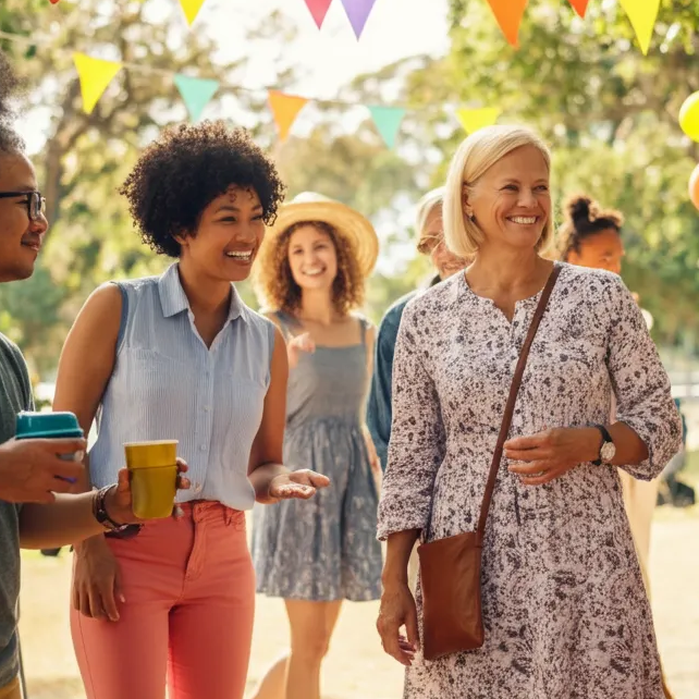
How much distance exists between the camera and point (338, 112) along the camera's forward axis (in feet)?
115

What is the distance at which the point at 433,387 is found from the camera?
335 cm

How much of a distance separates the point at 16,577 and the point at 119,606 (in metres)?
0.59

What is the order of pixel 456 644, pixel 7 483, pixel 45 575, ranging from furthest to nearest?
pixel 45 575, pixel 456 644, pixel 7 483

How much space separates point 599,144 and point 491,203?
71.1ft

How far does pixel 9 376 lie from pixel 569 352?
1208mm

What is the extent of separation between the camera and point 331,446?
5.50m

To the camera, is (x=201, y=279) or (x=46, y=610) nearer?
(x=201, y=279)

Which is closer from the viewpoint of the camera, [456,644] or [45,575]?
[456,644]

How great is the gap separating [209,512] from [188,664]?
1.13 ft

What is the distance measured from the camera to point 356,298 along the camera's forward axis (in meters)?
5.67

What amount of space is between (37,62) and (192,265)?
1917 cm

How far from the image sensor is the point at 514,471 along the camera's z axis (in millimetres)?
3140

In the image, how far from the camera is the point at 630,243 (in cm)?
3935

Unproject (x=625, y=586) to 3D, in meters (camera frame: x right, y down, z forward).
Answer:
(0.60, 0.51, 3.16)

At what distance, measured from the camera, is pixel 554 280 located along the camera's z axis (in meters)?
3.28

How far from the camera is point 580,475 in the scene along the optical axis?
10.4ft

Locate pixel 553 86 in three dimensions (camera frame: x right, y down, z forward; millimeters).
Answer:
(2464, -3172, 17388)

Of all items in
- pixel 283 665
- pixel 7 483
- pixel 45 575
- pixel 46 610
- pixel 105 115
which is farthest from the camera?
pixel 105 115

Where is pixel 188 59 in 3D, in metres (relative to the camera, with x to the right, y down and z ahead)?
(-2.40, -4.33, 21.54)

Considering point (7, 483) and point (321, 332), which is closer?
point (7, 483)

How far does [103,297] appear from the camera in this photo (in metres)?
3.37

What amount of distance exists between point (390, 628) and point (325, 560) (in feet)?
6.61
